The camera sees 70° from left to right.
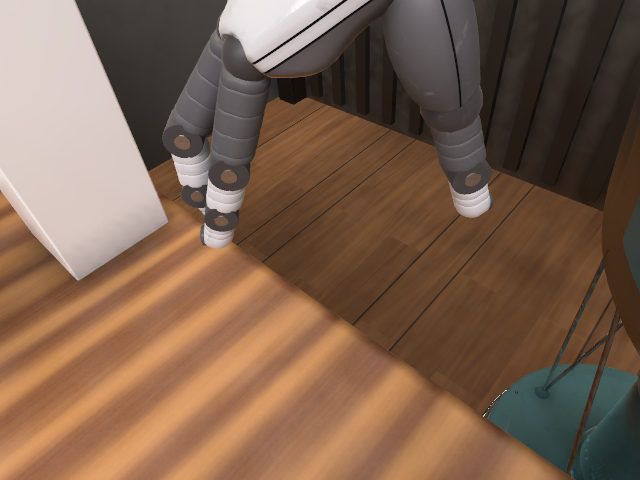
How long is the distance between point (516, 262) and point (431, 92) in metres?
1.415

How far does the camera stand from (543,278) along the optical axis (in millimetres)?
1380

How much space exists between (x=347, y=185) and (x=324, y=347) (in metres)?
1.486

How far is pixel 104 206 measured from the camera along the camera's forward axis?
357 mm

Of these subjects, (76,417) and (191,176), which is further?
(76,417)

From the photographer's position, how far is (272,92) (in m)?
1.550

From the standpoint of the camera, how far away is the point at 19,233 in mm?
419

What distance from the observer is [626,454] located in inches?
23.98

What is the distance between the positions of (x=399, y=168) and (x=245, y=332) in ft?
5.174

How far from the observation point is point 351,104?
1.436 metres

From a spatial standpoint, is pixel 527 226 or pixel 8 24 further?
pixel 527 226

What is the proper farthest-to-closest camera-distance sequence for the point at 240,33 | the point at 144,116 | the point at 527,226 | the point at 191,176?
the point at 527,226
the point at 144,116
the point at 191,176
the point at 240,33

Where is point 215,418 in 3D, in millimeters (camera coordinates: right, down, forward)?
(-65, 111, 282)

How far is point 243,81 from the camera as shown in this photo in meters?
0.145

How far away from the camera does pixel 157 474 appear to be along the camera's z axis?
26.1 cm

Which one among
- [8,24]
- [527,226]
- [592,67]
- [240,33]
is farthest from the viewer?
[527,226]

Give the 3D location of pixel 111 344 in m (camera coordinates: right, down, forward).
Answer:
(-0.149, 0.075, 0.326)

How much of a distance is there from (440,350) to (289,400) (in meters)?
1.031

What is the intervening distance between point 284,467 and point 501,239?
55.11 inches

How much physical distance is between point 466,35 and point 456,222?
59.23 inches

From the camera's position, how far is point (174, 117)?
0.177 meters

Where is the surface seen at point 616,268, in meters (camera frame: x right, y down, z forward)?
(0.318, 0.031, 0.487)

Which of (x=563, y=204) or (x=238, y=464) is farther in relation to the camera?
(x=563, y=204)
